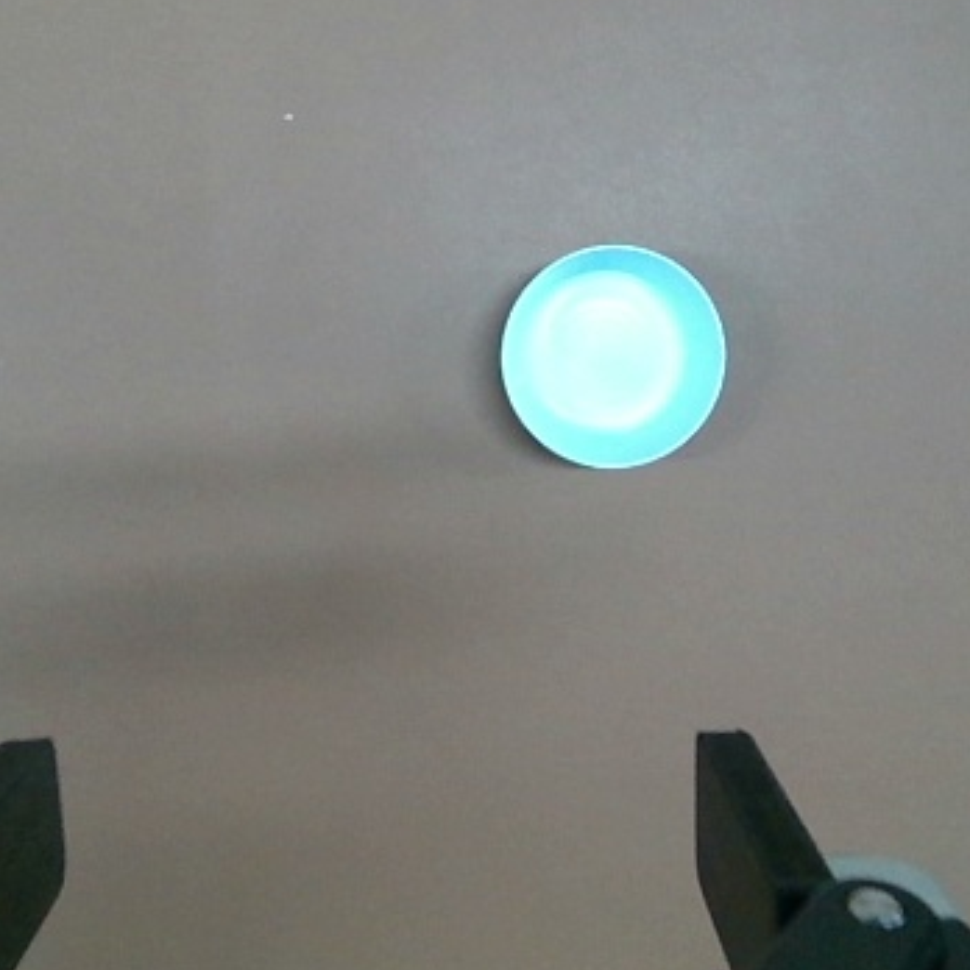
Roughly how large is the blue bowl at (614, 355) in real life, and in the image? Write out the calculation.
Real size ~ 12.3 cm
Opposite edges: (613, 246), (613, 466)
Size in pixels = 466 - 246 = 220 px
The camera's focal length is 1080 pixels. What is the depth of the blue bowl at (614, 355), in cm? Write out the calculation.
Depth = focal length * real size / size in pixels = 1080 * 12.3 / 220 = 60.4 cm
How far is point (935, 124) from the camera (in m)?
0.608
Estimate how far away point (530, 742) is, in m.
0.640
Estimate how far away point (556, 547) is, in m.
0.632
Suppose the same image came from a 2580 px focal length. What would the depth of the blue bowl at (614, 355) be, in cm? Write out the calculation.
Depth = focal length * real size / size in pixels = 2580 * 12.3 / 220 = 144.2 cm
